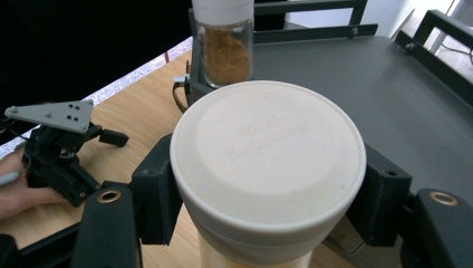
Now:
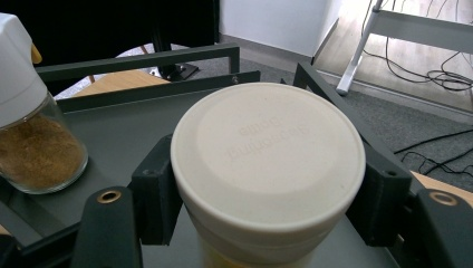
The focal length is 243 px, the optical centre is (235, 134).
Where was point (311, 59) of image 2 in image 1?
hidden
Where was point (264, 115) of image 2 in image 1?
moved
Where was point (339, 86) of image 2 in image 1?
hidden
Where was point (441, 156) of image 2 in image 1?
out of view
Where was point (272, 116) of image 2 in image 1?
moved
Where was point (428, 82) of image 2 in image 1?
out of view
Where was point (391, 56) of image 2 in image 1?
out of view
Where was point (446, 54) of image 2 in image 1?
out of view
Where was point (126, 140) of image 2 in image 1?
[269, 67]
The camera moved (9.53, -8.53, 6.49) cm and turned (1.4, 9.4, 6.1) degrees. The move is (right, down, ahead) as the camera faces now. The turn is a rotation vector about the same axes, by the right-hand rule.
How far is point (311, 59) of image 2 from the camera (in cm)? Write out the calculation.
In image 1: hidden, so can't triangulate
Estimated depth ≈ 186.4 cm
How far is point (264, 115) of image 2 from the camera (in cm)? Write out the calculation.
In image 1: it moved, so can't triangulate
Estimated depth ≈ 8.4 cm
